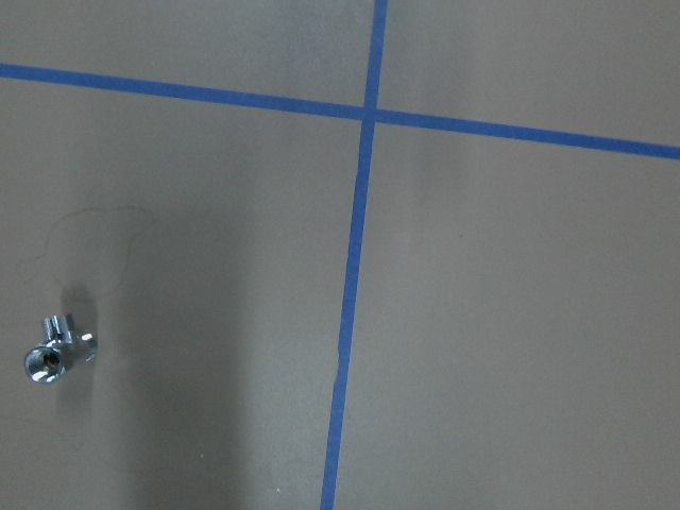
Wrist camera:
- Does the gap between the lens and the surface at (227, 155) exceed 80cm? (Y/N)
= N.
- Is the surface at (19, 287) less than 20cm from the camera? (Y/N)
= N.
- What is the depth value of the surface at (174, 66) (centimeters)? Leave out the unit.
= 36.8
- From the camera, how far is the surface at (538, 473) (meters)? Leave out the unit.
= 0.396
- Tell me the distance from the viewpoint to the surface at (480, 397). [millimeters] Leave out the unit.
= 391
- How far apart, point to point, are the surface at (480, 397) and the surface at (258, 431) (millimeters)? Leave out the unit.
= 177
